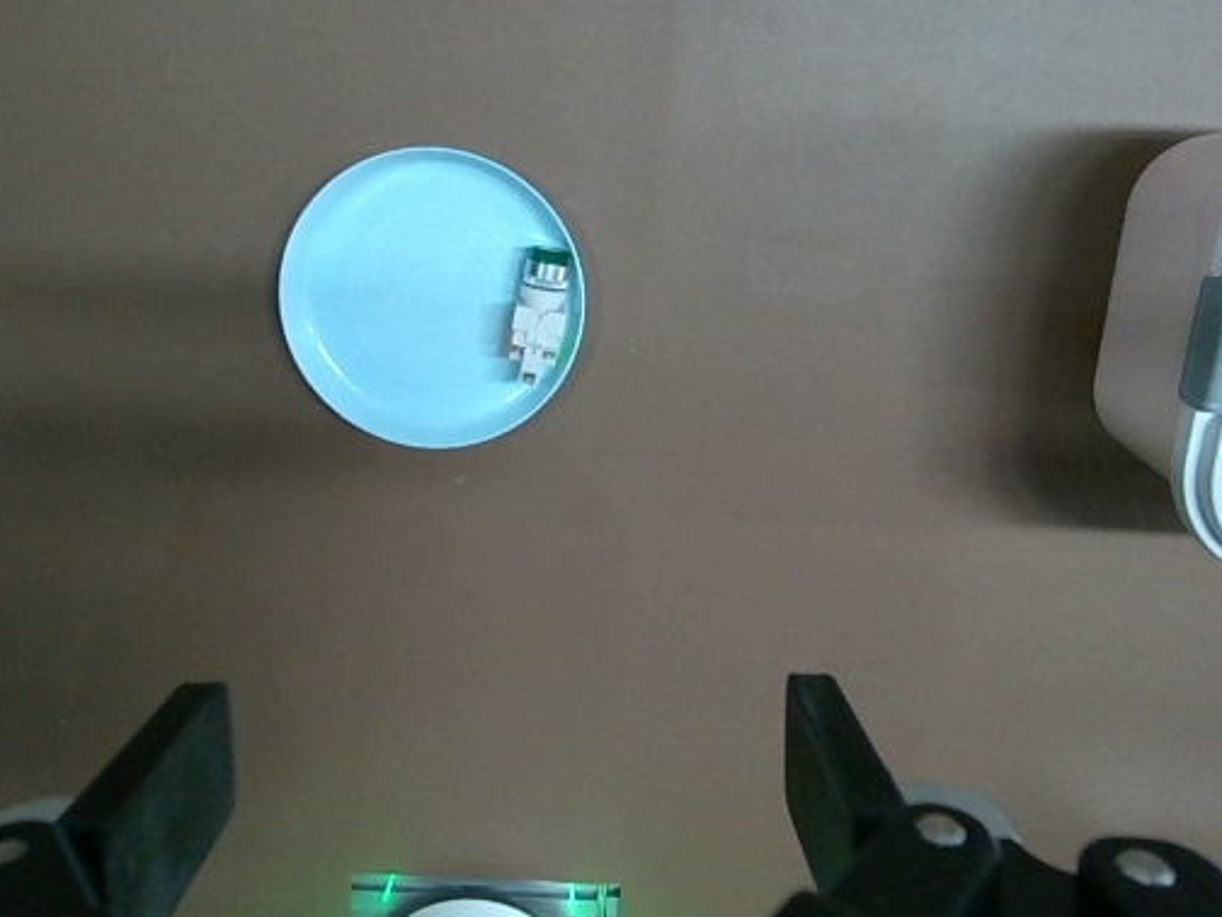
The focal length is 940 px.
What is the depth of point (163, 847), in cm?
12.5
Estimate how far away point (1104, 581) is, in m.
0.626
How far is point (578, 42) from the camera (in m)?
0.549
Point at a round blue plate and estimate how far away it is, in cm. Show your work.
Location: (401, 268)
Opposite edges: (280, 298), (585, 298)
Span in pixels = 585 - 280 = 305 px
Actual span: about 18.6 cm
Distance = focal length * actual span / span in pixels = 940 * 18.6 / 305 = 57.3 cm
